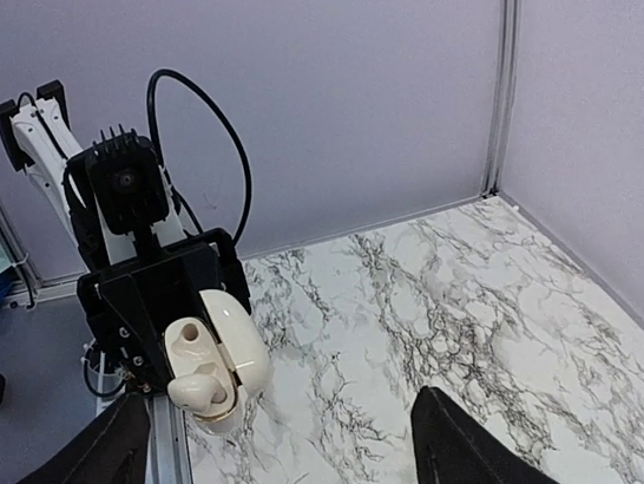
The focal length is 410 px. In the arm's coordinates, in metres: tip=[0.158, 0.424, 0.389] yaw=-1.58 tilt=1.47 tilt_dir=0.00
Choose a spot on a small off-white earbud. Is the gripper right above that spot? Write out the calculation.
Small off-white earbud: pixel (191, 392)
Spot straight below the gripper: below the image
Gap right in the image ≈ -0.035 m
Gap up in the image ≈ 0.029 m
Image right, in the arm's axes = (cos(yaw), sin(yaw)) = (cos(-1.58), sin(-1.58)) = (-0.009, -1.000)
Image up, in the arm's axes = (-sin(yaw), cos(yaw)) = (1.000, -0.009)
Move = gap right × image right + gap up × image up = -0.035 × (-0.009, -1.000) + 0.029 × (1.000, -0.009) = (0.029, 0.035) m
Target = tip + move = (0.158, 0.424) + (0.029, 0.035) = (0.187, 0.459) m
Length of the move = √(0.029² + 0.035²) = 0.045 m
Lined up (within 0.02 m)? 0.045 ≥ 0.02, so no
